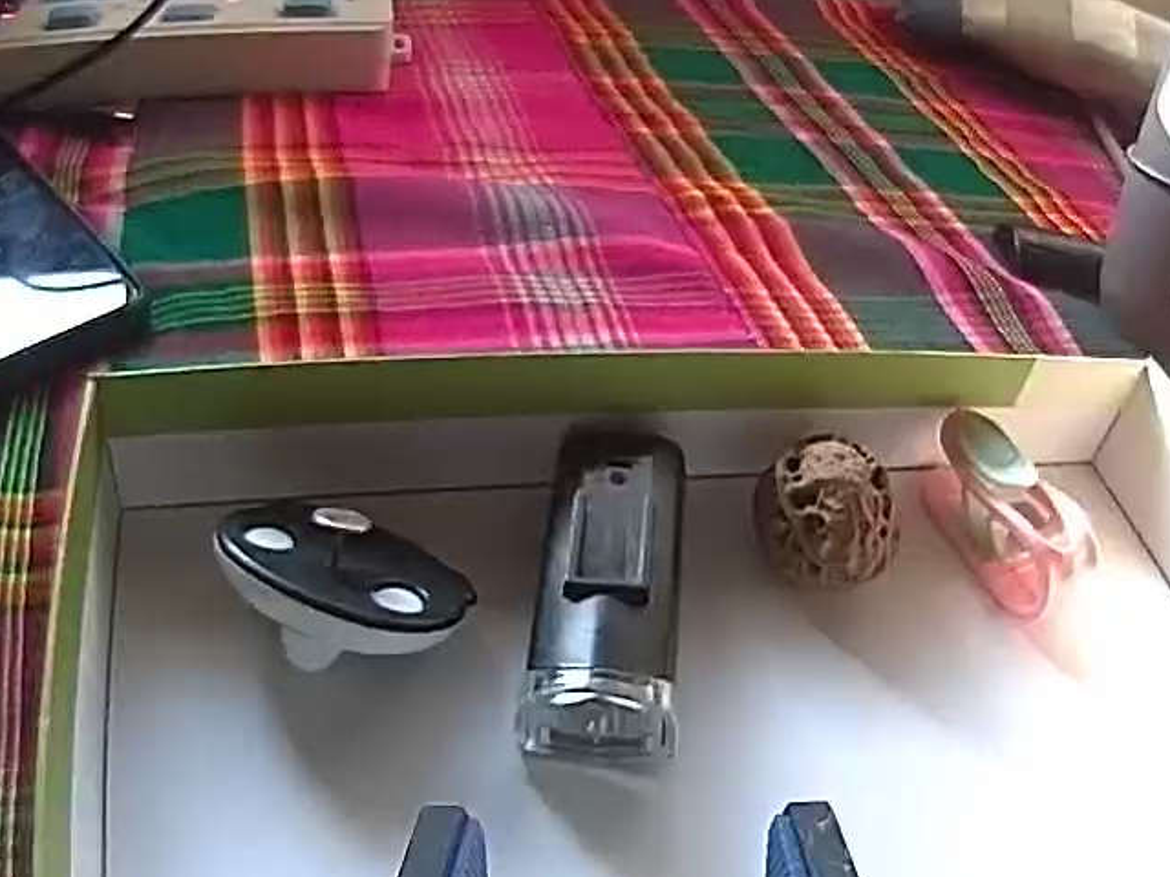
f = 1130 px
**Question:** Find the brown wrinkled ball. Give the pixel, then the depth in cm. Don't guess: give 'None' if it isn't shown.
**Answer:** column 827, row 499, 21 cm

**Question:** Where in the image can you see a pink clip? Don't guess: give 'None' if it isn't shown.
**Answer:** column 1010, row 517

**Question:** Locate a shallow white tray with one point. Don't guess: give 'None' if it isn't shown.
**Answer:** column 571, row 380

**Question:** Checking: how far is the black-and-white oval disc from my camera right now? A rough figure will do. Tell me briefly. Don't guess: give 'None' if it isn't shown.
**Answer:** Roughly 18 cm.

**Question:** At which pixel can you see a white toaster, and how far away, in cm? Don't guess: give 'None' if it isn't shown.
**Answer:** None

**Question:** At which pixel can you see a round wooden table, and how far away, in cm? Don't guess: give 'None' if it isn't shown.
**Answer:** None

